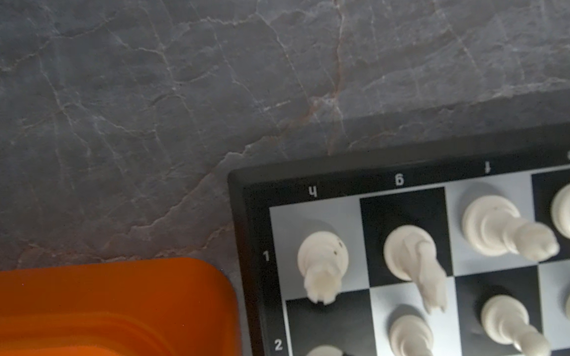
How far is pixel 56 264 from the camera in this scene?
150 millimetres

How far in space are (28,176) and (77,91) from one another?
3.8 cm

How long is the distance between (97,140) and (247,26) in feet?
0.242

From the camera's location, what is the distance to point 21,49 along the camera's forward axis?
147 mm

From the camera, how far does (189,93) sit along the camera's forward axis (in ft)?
0.459

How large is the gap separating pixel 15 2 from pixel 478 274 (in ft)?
0.665

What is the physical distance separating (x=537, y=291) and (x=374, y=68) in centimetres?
10.0

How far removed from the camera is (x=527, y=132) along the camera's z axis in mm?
111

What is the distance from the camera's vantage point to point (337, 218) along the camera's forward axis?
11.9cm

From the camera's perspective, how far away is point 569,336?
4.35 inches

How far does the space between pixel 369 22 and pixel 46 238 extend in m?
0.155

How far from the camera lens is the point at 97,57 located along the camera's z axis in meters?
0.143

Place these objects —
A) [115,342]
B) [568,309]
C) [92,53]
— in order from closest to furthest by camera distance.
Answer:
[115,342], [568,309], [92,53]

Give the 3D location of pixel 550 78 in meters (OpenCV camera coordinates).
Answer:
(0.108, -0.038, 0.122)

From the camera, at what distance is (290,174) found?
12.1 cm

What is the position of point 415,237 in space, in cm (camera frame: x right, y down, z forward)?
(4.3, 1.8, 10.5)

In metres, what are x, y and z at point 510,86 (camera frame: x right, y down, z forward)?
(0.092, -0.035, 0.124)

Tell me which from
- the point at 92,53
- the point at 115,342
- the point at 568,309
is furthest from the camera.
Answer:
the point at 92,53

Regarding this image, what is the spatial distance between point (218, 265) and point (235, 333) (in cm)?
2.6

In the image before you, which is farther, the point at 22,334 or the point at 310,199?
the point at 310,199

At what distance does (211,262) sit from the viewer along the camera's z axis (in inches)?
5.60

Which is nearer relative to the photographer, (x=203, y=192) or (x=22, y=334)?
(x=22, y=334)
